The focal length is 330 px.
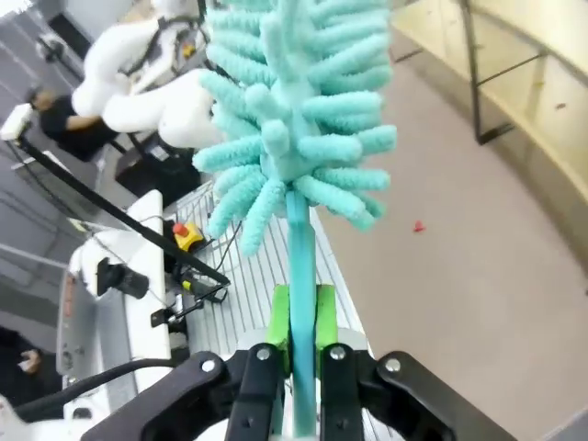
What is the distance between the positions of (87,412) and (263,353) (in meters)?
1.10

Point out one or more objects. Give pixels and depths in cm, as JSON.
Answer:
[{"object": "fluffy teal duster", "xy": [294, 120], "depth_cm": 9.9}]

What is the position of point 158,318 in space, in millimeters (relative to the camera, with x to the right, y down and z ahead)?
(-378, 254, 851)

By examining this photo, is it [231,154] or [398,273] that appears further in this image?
[398,273]

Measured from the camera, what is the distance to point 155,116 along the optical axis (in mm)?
826

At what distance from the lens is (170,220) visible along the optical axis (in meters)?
1.15

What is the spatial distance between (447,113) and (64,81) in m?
4.85

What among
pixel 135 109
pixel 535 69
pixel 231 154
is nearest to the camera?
pixel 231 154

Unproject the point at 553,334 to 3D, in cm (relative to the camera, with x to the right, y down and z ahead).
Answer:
(42.8, 17.8, 40.8)

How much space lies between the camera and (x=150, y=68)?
2.16 m

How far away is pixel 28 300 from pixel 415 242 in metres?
3.03

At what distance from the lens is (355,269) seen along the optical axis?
640mm

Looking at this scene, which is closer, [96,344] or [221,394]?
[221,394]

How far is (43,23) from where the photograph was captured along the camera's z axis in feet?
11.02

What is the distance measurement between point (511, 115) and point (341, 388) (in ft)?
1.84

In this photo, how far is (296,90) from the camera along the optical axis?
9.9cm

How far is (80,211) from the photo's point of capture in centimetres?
102.5

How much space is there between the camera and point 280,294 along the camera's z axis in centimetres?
13.1
